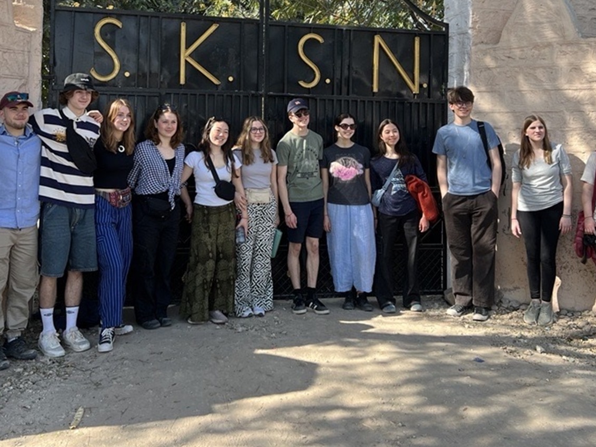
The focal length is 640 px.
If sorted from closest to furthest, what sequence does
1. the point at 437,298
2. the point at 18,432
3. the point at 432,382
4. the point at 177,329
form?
the point at 18,432 < the point at 432,382 < the point at 177,329 < the point at 437,298

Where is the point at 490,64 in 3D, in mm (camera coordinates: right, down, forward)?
(1672, -1383, 5664)

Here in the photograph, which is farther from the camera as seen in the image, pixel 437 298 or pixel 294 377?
pixel 437 298

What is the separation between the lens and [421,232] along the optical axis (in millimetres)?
5550

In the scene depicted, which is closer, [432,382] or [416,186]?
[432,382]

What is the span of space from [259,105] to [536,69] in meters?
2.37

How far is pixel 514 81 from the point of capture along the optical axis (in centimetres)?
558

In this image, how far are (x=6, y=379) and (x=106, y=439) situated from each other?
1.08 m

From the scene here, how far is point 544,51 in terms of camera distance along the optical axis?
18.0 ft

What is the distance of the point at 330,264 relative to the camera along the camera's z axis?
18.5 ft

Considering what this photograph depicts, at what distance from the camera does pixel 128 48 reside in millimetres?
5211

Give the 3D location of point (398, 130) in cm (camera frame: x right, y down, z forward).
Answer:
(85, -79, 551)

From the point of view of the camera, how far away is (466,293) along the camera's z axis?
545 cm

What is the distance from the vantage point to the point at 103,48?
5.13 m

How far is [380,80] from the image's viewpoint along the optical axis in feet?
19.3

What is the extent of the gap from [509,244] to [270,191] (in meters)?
2.15

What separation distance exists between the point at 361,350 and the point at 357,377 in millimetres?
479

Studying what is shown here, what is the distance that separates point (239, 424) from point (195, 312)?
5.44 ft

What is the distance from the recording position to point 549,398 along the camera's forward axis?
368cm

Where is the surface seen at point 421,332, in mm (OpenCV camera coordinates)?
(930, 822, 4878)

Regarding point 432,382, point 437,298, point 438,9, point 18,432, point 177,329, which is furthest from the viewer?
point 438,9

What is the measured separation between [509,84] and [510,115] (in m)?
0.27

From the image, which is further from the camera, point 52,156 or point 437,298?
point 437,298
